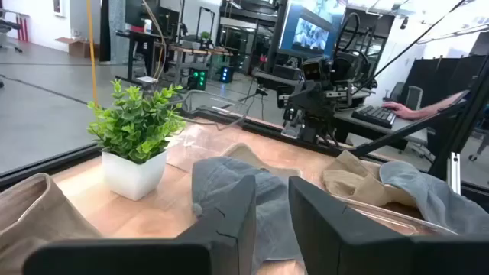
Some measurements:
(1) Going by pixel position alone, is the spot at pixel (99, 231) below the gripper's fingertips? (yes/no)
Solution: yes
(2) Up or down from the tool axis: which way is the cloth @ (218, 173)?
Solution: down
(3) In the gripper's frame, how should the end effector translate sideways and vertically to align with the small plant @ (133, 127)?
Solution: 159 millimetres left, 39 millimetres down
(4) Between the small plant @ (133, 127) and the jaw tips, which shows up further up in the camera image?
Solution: the small plant @ (133, 127)
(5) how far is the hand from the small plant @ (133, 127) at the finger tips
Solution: about 269 millimetres
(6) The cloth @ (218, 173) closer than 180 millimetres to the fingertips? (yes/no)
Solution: no
